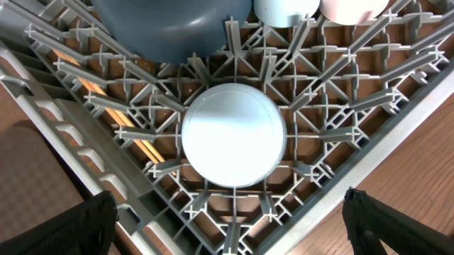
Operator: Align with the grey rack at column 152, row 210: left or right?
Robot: Left.
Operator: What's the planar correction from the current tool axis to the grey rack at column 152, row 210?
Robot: 3.4 in to the left; 5.1 in down.
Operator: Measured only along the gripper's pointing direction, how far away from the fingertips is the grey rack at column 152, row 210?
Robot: Around 5.1 in.
